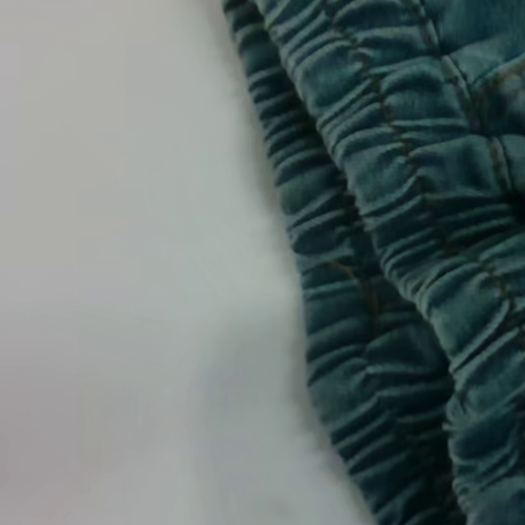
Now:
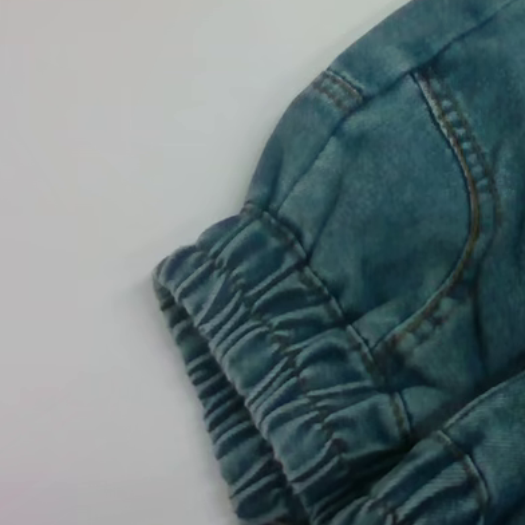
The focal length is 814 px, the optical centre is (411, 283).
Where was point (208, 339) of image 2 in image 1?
[279, 46]
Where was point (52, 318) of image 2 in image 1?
[94, 8]
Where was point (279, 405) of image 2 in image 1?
[358, 129]
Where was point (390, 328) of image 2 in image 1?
[493, 66]
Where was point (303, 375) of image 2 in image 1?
[388, 102]
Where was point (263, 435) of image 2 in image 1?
[335, 162]
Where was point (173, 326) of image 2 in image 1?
[237, 30]
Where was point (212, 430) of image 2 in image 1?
[273, 154]
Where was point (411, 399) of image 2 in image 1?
[512, 145]
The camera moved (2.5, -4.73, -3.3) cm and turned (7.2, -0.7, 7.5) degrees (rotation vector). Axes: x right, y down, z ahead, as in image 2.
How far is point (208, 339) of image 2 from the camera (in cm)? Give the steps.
Match in image 1: (279, 46)
Lens distortion: small
Without the rotation = (279, 46) rotated by (-7.2, 0.7, -7.5) degrees = (270, 172)
Shift in y = 172 - 339 = -167 px
Pixels from centre = 172 - 283 = -111 px
Depth = (focal length * move down - pixels from centre * move ahead) / shift = (814 * (-4.73) - (-111) * (-3.3)) / (-167) = (-3850.22 - 366.3) / (-167) = -4216.52 / (-167) = 25.2 cm
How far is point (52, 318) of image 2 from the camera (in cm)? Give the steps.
Match in image 1: (94, 8)
Lens distortion: small
Without the rotation = (94, 8) rotated by (-7.2, 0.7, -7.5) degrees = (89, 160)
Shift in y = 160 - 318 = -158 px
Pixels from centre = 160 - 283 = -123 px
Depth = (focal length * move down - pixels from centre * move ahead) / shift = (814 * (-4.73) - (-123) * (-3.3)) / (-158) = (-3850.22 - 405.9) / (-158) = -4256.12 / (-158) = 26.9 cm
